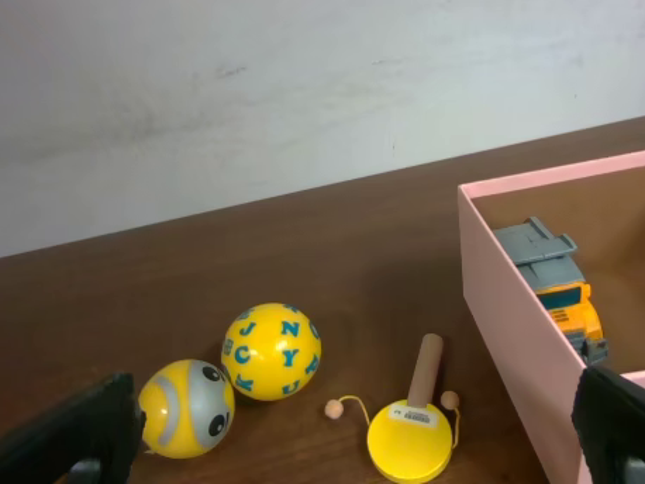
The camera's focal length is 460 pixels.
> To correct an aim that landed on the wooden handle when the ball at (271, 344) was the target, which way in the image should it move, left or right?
Left.
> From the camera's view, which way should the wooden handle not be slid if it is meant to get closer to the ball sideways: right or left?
Right.
